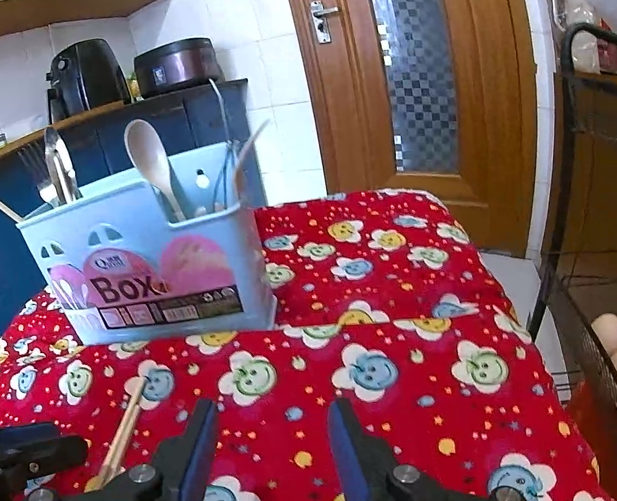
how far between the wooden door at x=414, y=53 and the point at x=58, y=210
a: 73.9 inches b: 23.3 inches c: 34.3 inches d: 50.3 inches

d

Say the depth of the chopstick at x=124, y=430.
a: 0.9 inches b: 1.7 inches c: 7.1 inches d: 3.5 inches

c

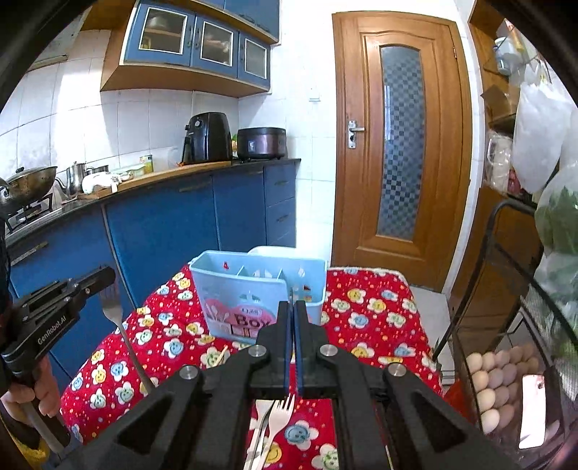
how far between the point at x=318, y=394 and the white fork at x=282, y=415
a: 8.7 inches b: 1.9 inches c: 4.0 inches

a

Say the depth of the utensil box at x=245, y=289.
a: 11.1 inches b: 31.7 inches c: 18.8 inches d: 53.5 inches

a

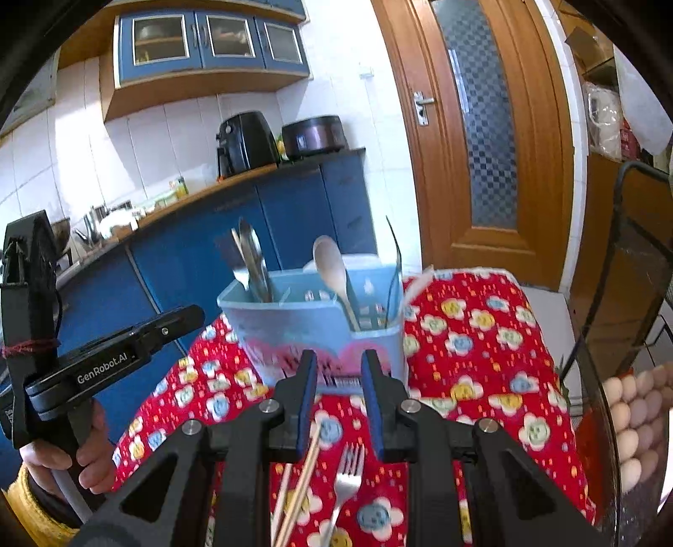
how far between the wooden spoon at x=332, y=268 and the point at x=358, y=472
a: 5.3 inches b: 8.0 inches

b

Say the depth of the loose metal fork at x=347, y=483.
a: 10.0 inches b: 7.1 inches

b

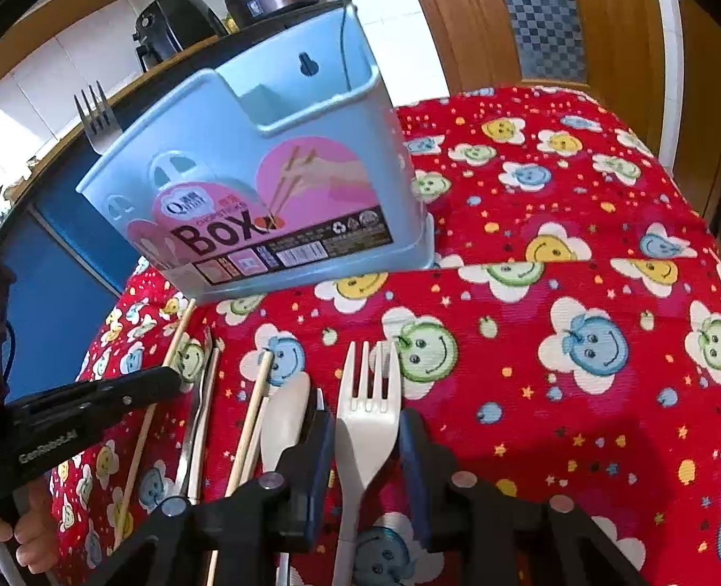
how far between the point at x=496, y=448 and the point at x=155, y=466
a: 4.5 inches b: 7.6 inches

b

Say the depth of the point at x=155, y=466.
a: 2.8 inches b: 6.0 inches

b

